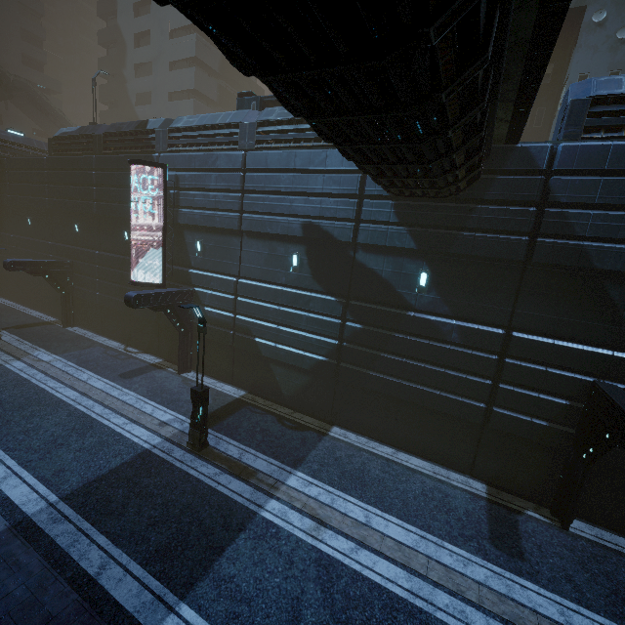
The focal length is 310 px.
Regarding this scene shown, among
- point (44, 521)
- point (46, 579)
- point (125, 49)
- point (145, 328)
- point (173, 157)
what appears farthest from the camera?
point (125, 49)

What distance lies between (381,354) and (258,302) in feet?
21.4

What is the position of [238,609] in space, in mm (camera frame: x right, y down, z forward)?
(-1635, 6594, 6930)

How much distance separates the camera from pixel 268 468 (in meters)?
11.3

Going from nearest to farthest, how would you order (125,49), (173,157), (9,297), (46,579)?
1. (46,579)
2. (173,157)
3. (9,297)
4. (125,49)

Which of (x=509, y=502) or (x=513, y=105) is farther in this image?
(x=509, y=502)

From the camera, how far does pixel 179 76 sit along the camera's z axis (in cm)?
3372

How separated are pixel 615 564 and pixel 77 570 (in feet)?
47.7

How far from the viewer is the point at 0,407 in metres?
12.9

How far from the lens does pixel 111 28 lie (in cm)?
3738

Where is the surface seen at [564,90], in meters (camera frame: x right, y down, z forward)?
(16.71, -14.71, 20.69)

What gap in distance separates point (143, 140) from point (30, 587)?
2012 cm

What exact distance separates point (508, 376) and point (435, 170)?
25.1 feet

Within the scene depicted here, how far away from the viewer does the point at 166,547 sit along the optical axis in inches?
319

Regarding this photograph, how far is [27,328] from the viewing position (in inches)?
866

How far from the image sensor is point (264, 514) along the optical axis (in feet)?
30.9

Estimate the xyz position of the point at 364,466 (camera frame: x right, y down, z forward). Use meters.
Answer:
(2.01, 5.93, 12.04)

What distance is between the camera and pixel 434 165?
7230 mm

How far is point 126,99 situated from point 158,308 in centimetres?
3708

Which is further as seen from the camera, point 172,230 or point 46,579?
point 172,230

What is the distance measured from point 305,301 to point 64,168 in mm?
20332

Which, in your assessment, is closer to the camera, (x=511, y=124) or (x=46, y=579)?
(x=46, y=579)

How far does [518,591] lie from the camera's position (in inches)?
317
